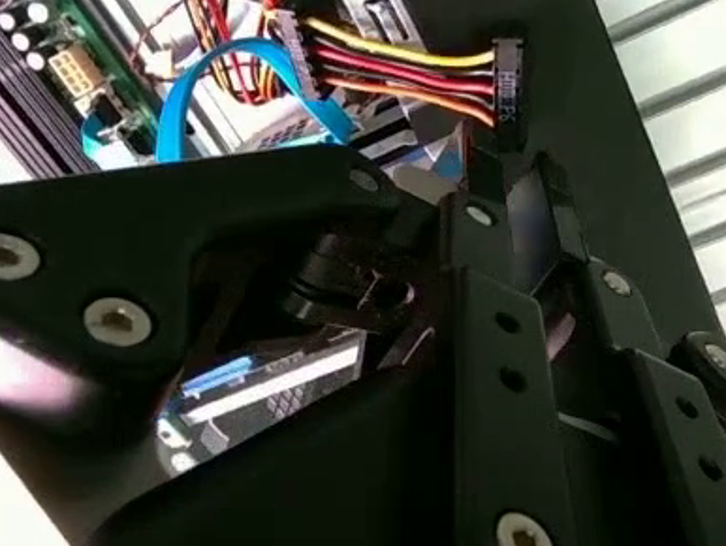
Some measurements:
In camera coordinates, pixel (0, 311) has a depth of 70 mm.
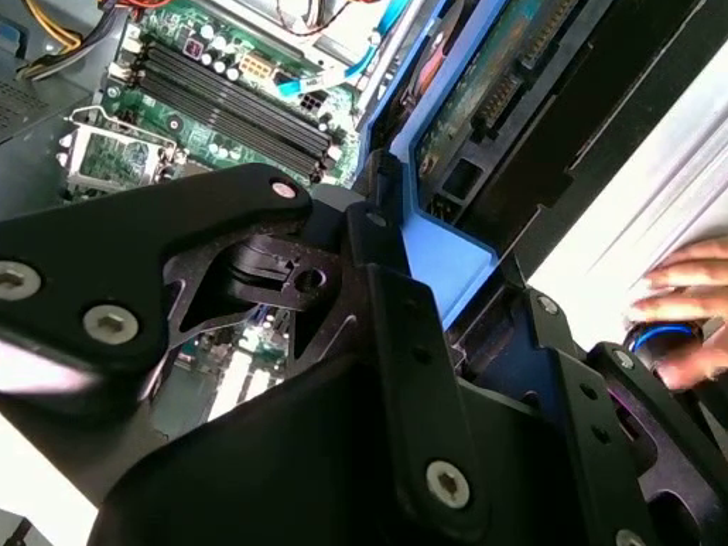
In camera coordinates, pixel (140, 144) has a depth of 400 mm.
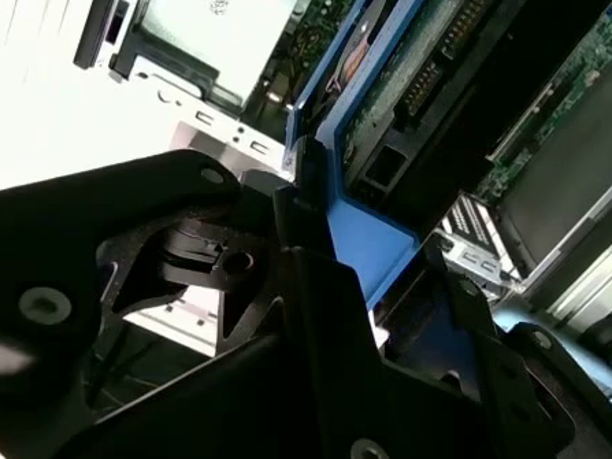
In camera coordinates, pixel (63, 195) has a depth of 86 mm.
